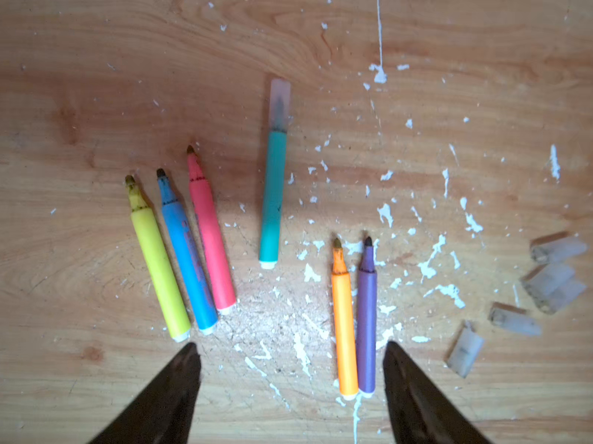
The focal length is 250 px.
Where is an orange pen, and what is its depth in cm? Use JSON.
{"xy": [340, 275], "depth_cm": 19.7}
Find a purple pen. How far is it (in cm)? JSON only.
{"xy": [367, 270], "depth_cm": 20.1}
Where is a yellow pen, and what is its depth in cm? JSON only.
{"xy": [142, 213], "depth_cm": 18.4}
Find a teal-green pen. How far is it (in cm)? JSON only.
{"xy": [280, 87], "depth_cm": 19.6}
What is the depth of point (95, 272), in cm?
19.5
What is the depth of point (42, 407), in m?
0.20
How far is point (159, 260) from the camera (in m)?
0.19
